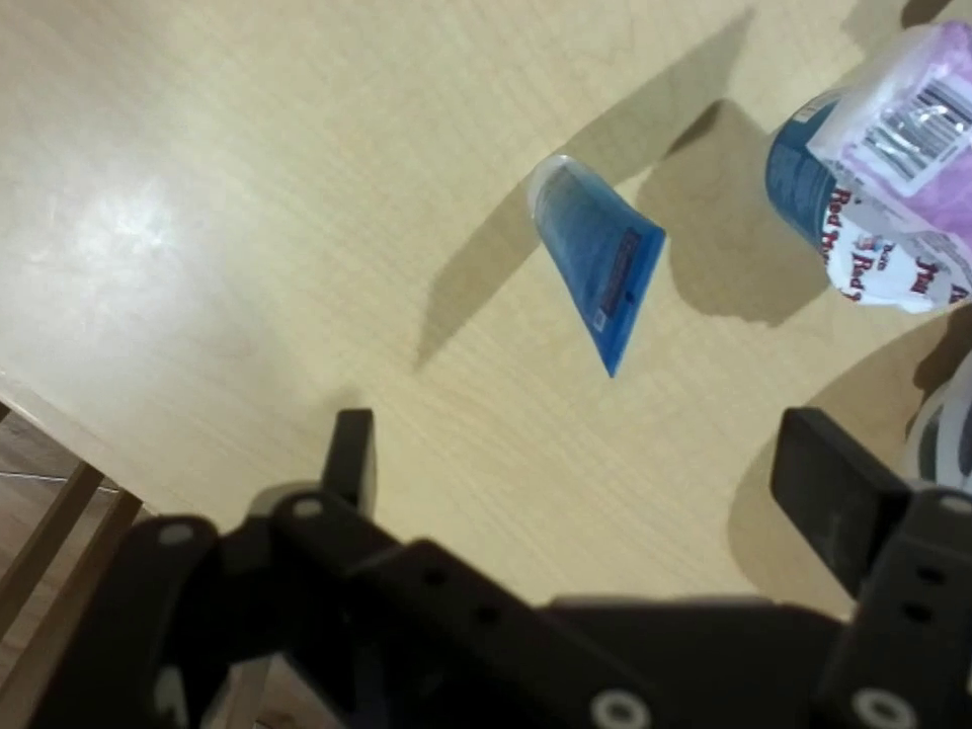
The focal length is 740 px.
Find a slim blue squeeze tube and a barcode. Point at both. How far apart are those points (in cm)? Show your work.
Slim blue squeeze tube: at (604, 241), depth ≈ 26.6 cm
Barcode: at (919, 133), depth ≈ 26.6 cm
Offset across the image ≈ 11.9 cm
Depth offset = 26.6 - 26.6 = 0.0 cm
Straight-line distance = sqrt(offset across the image^2 + depth offset^2) = sqrt(11.9^2 + 0.0^2) = 11.9 cm
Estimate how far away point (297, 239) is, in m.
0.378
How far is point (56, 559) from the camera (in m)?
0.631
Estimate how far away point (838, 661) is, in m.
0.077
